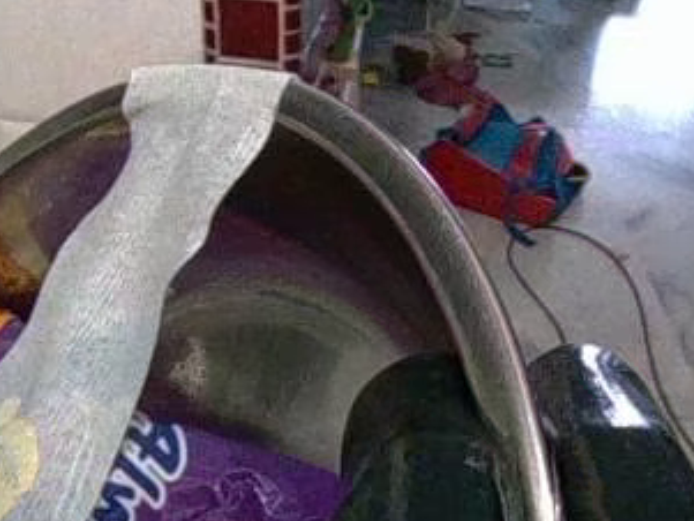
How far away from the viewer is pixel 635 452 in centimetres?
7.3

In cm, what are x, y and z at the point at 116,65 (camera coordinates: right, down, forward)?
(-17.0, -14.4, 73.6)

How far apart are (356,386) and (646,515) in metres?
0.072

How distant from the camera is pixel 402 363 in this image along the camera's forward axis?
95mm

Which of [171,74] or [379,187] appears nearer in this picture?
[379,187]

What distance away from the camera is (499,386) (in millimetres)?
79

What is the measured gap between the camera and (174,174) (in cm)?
12.0

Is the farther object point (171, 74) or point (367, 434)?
point (171, 74)

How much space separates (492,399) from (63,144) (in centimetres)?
9.7

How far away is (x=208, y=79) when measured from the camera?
0.124 m

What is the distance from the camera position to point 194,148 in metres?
0.120

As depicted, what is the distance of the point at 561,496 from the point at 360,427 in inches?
0.93

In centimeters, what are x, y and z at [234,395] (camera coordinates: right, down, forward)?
(-1.8, 2.2, 15.1)

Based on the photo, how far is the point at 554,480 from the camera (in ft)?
0.239

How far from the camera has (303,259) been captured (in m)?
0.137

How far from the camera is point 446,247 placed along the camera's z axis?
0.094 metres

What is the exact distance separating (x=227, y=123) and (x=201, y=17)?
1.994 feet

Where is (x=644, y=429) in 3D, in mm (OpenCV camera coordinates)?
(25, 14, 77)

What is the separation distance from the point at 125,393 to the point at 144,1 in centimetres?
63.4
